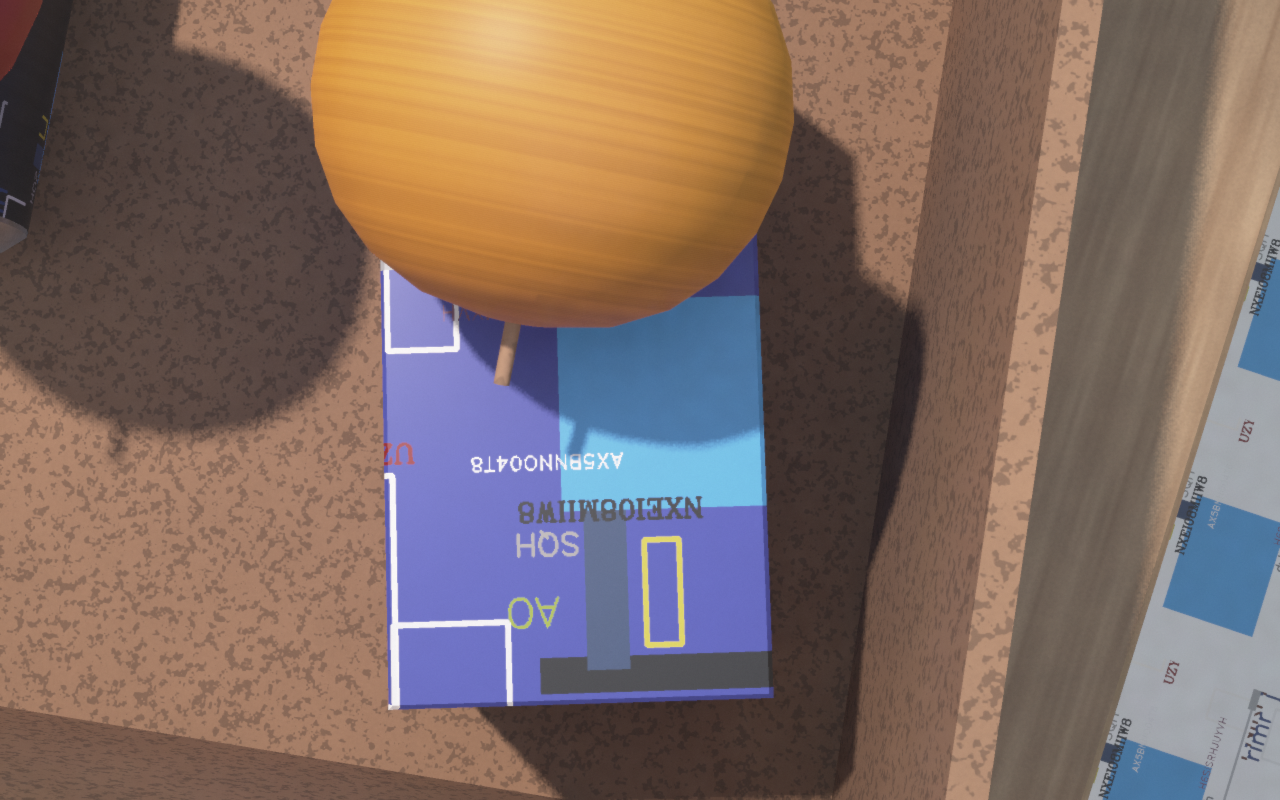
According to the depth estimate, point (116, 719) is 14.1 inches from the camera.
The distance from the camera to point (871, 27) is 14.6 inches.
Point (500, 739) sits 14.1 inches from the camera.
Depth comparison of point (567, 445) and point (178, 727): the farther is point (178, 727).
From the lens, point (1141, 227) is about 14.6 inches away.
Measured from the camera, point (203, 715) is 14.2 inches away.
